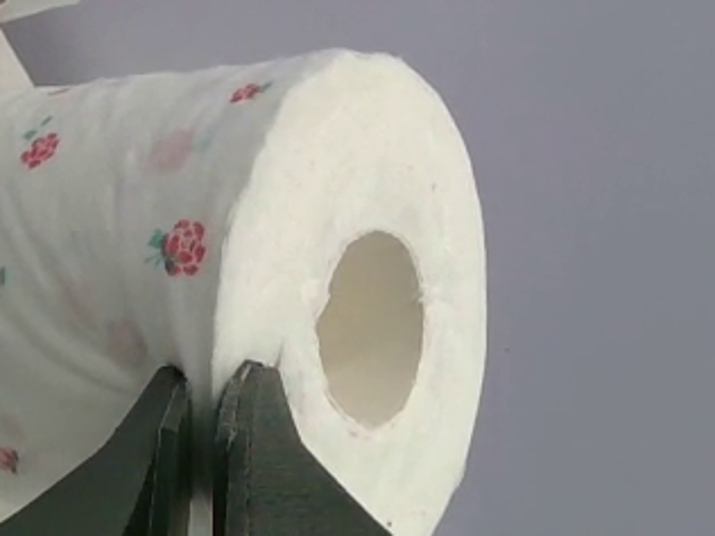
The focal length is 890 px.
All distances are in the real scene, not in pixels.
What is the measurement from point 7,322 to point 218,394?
2.08 inches

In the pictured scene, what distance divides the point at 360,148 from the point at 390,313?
0.138ft

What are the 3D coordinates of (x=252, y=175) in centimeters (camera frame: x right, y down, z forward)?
(-1.6, -1.4, 13.5)

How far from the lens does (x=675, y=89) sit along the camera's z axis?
33.9 centimetres

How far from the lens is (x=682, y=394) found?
377 mm

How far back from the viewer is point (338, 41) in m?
0.356

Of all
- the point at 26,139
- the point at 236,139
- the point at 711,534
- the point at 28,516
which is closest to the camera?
the point at 28,516

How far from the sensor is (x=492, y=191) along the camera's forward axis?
0.364 meters

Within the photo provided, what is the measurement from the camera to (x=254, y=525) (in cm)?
8.1

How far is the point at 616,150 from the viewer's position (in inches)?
13.76

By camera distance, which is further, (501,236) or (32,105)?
(501,236)

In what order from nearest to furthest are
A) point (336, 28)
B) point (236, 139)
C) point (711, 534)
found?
point (236, 139) < point (336, 28) < point (711, 534)

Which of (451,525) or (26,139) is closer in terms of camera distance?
(26,139)

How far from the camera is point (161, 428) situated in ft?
0.359

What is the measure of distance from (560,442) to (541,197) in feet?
0.358

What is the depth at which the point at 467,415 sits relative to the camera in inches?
8.15

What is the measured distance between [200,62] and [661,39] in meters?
0.179

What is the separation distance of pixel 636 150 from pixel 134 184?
0.250 metres

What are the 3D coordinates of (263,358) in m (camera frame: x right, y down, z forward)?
(-0.015, 0.015, 0.143)

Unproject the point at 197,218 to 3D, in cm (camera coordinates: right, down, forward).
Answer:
(-2.5, -0.8, 13.6)

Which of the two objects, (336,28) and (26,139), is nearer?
(26,139)

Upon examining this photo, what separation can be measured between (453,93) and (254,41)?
8.3cm

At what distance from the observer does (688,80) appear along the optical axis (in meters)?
0.337
